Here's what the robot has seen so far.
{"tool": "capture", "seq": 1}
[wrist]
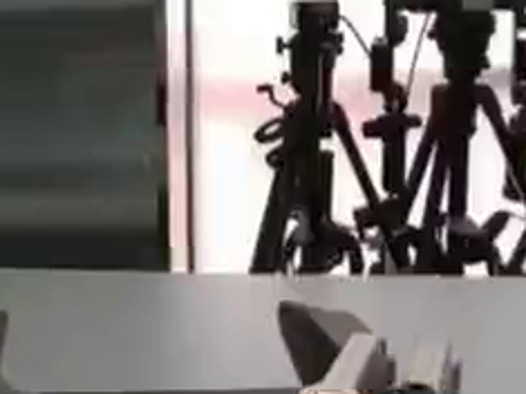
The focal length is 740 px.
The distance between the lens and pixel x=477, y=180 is 1.63 meters.
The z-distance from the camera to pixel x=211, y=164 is 1.66 meters.
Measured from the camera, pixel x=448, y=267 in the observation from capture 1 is 1.39 meters away.
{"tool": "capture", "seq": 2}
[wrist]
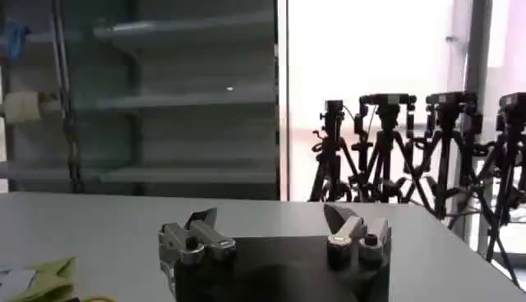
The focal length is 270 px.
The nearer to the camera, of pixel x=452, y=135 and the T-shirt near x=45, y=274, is the T-shirt near x=45, y=274.
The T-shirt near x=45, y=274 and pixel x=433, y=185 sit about 1.53 meters from each other.
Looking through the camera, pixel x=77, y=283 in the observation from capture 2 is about 0.37 meters away.
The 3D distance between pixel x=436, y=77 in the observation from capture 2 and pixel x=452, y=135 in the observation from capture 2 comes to 0.54 meters.
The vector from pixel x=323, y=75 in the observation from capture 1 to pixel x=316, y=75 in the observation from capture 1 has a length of 0.11 meters.
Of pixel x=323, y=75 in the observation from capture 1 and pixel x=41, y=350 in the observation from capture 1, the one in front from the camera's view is pixel x=41, y=350 in the observation from capture 1.
